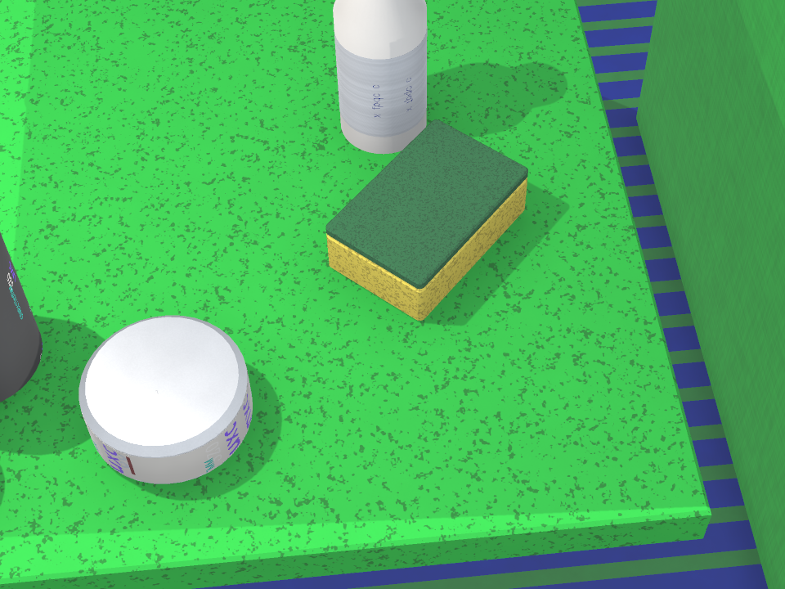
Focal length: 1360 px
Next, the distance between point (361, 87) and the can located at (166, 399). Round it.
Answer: roughly 22 cm
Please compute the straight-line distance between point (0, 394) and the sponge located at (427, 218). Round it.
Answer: roughly 24 cm
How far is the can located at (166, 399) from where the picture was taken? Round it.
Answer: roughly 68 cm
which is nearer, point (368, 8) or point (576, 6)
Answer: point (368, 8)
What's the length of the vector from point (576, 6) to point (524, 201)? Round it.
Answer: roughly 18 cm
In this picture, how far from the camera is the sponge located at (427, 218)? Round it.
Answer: roughly 74 cm
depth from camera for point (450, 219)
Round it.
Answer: roughly 74 cm
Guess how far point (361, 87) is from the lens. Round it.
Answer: roughly 78 cm
